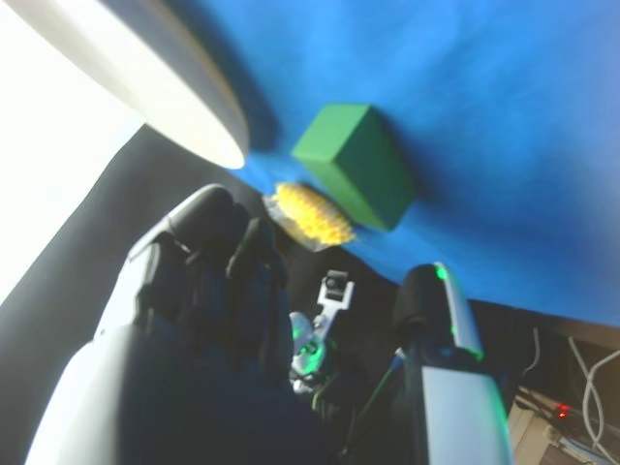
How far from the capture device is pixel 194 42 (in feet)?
0.483

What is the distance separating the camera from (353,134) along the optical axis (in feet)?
0.393

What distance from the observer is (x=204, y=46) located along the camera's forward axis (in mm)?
149

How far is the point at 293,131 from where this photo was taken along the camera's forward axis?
0.183 metres

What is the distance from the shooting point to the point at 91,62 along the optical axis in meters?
0.233
